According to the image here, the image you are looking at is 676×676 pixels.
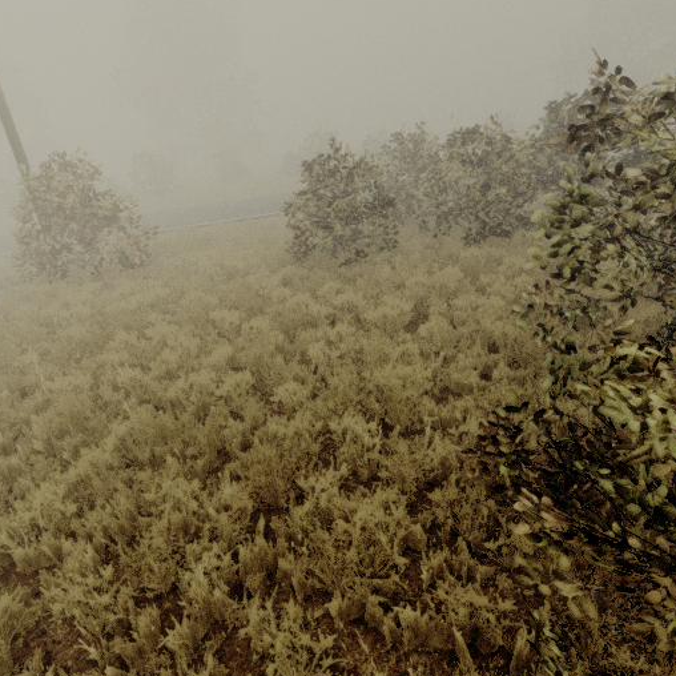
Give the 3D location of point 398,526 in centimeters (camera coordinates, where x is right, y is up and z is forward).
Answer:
(51, -161, 385)

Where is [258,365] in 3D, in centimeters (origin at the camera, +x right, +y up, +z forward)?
(-120, -38, 635)

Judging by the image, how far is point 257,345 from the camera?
21.3ft

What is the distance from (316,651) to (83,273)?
12979 millimetres

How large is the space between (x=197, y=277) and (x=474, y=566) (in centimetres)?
917

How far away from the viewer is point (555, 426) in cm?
500

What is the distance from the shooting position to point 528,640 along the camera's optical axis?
277 cm

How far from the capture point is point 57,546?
4026 mm

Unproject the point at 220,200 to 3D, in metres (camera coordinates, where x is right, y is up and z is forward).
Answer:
(-7.32, 8.61, 25.40)

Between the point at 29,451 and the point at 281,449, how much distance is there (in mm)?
3350

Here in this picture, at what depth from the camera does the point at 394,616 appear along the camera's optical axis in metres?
3.35

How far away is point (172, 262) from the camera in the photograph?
41.0 feet

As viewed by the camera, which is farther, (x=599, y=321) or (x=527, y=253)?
(x=599, y=321)

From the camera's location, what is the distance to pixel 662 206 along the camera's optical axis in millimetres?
4010

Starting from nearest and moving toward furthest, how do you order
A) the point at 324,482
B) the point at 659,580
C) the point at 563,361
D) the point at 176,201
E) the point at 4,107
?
1. the point at 659,580
2. the point at 563,361
3. the point at 324,482
4. the point at 4,107
5. the point at 176,201

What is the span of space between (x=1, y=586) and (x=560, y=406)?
18.4 feet

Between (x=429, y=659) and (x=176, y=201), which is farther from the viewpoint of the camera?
(x=176, y=201)

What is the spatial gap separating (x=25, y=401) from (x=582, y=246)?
7.74 meters

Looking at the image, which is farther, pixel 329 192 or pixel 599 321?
pixel 329 192

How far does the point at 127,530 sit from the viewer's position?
13.8 ft

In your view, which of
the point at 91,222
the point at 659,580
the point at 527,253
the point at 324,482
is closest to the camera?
the point at 659,580

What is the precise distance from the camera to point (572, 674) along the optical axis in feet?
9.09

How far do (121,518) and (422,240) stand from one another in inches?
396
